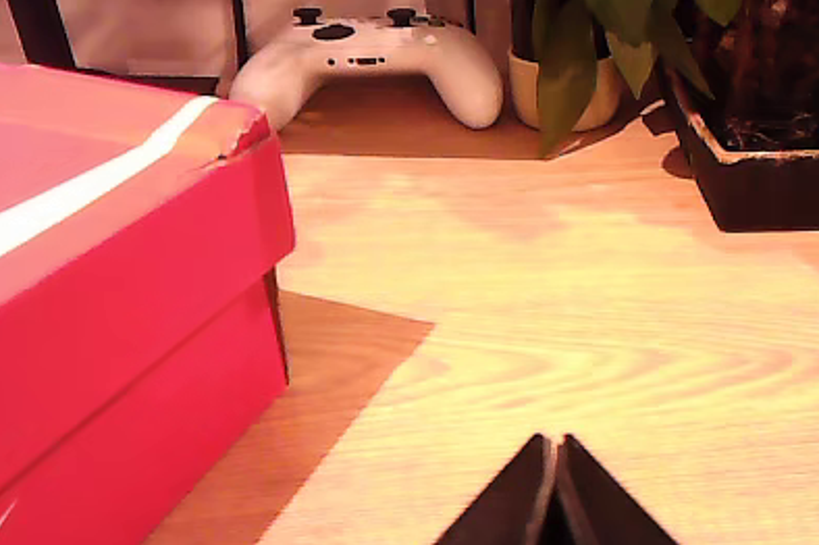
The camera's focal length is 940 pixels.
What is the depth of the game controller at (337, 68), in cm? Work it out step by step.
Real size ≈ 14.8 cm
Opposite edges: (241, 70), (493, 67)
Apparent size = √((493 - 241)² + (70 - 67)²) = 252 px
Depth = focal length × real size / apparent size = 940 × 14.8 / 252 = 55.2 cm
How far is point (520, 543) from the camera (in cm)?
9.7
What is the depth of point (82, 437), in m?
0.258
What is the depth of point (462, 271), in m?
0.428
